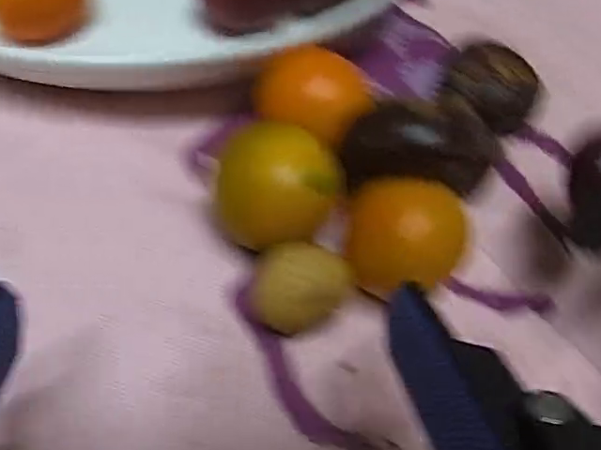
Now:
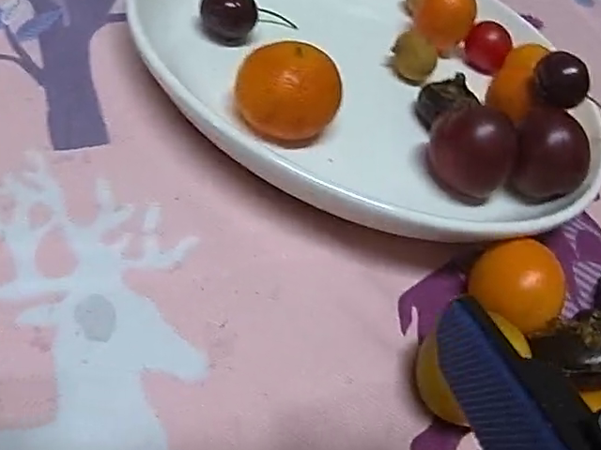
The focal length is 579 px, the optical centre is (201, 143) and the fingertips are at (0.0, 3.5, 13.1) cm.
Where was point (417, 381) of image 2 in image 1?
[218, 227]
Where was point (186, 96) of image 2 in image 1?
out of view
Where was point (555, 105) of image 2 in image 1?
out of view
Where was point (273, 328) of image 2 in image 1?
[56, 214]
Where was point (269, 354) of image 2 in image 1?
[54, 241]
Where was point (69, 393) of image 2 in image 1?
out of view
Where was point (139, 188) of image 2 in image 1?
out of view
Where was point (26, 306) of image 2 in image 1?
out of view
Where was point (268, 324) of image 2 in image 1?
[50, 213]
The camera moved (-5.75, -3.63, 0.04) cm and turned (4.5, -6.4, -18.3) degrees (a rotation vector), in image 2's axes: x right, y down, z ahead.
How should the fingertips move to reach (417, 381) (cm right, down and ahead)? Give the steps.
Same point in image 1: (218, 227)
Lens distortion: too large to triangulate
Depth by eye ≈ 17.1 cm
Right of the camera ≈ 7.2 cm
Down from the camera ≈ 7.9 cm
From the fingertips = (right, down, depth) − fingertips = (7.2, 7.9, 17.1) − (0.0, 3.5, 13.1) = (7.2, 4.4, 4.0) cm
Between the fingers? no
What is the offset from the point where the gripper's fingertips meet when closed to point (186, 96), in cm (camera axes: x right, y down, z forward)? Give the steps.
Same point in image 1: out of view, so can't triangulate
Depth by eye ≈ 20.4 cm
Right of the camera = (x − centre x) × depth ÷ focal length = (186 − 201) × 20.4 ÷ 579 = -0.5 cm
Down from the camera = (y − centre y) × depth ÷ focal length = (96 − 143) × 20.4 ÷ 579 = -1.7 cm
From the fingertips = (right, down, depth) − fingertips = (-0.5, -1.7, 20.4) − (0.0, 3.5, 13.1) = (-0.5, -5.2, 7.3) cm
Between the fingers? no
